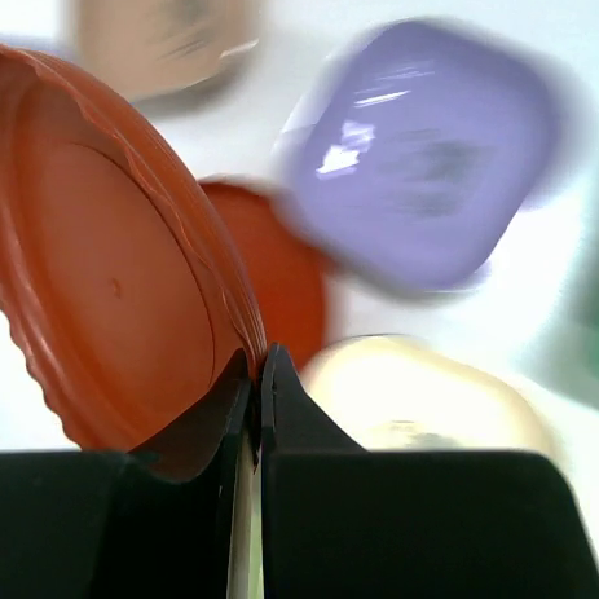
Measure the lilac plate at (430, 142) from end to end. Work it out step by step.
Actual span ≈ 14.7 cm
Endpoints: (354, 266), (488, 45)
Span in pixels = √((488 - 354)² + (266 - 45)²) = 258 px
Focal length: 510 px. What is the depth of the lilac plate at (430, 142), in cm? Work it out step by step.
Depth = focal length · actual span / span in pixels = 510 · 14.7 / 258 = 29.1 cm
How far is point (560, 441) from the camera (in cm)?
27.9
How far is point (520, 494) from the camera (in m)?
0.031
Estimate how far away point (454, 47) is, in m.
0.295
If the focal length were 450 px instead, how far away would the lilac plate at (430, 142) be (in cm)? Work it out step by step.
Depth = focal length · actual span / span in pixels = 450 · 14.7 / 258 = 25.6 cm
